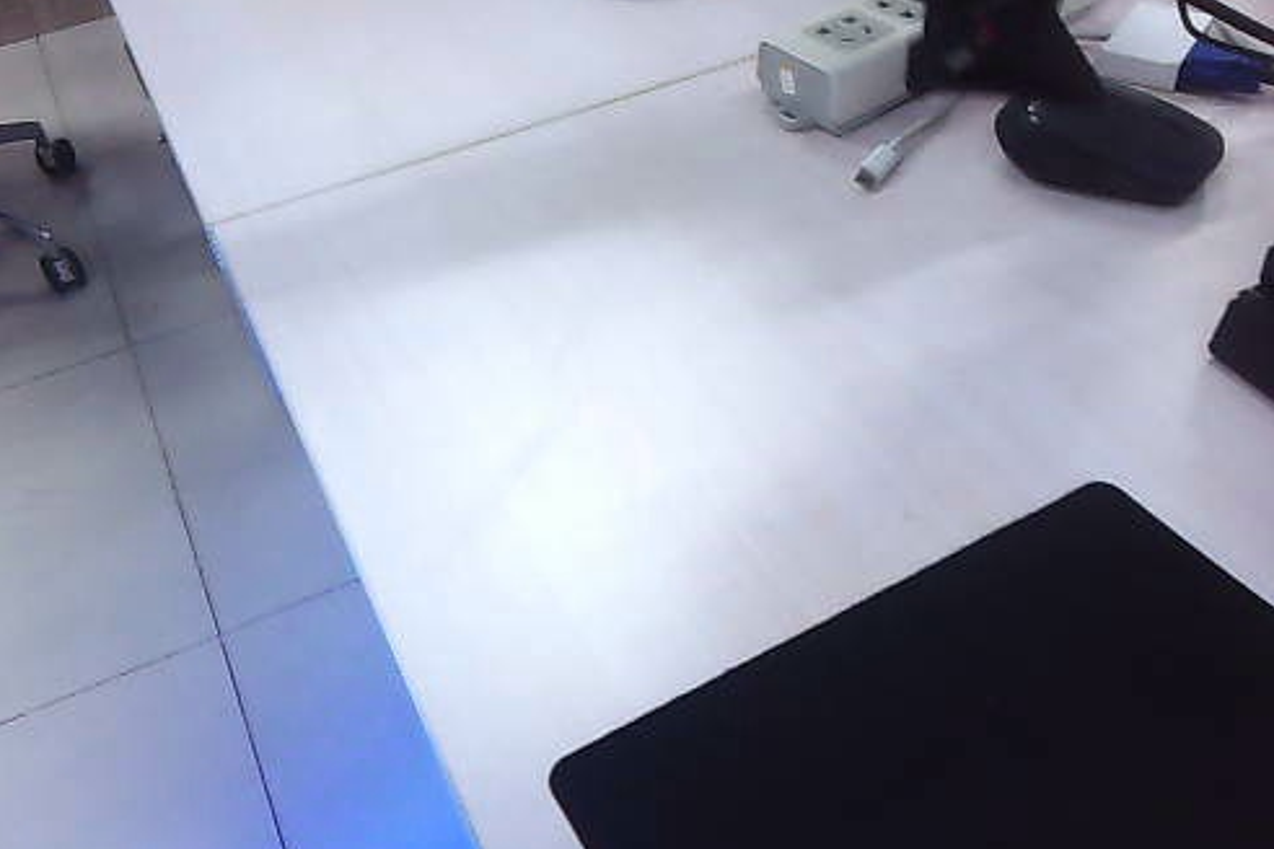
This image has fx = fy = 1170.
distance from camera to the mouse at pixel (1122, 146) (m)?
Its depth is about 0.512 m.
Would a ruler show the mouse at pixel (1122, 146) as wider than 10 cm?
no
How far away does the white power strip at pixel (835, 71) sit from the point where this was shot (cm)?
Somewhere near 55.7 cm.
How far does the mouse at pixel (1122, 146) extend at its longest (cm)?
My estimate is 9.5 cm.
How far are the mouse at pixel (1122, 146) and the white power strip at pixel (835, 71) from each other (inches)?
That's roughly 5.3 in.
